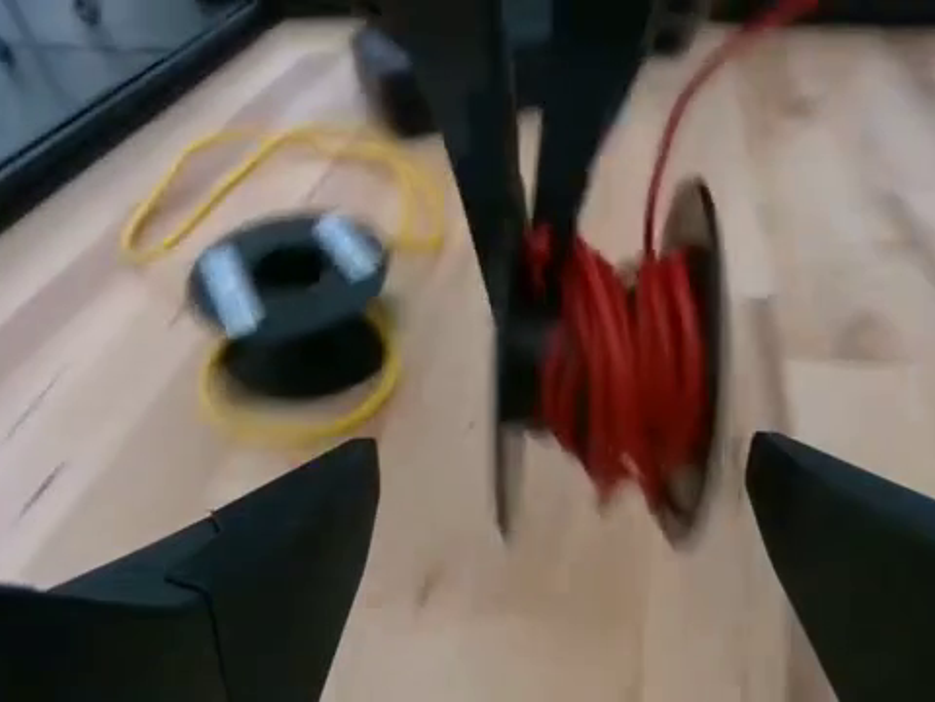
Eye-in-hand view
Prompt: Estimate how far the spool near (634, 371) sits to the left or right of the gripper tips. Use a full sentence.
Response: Measured left/right from the fingertips, the spool near (634, 371) sits 1.0 centimetres to the right.

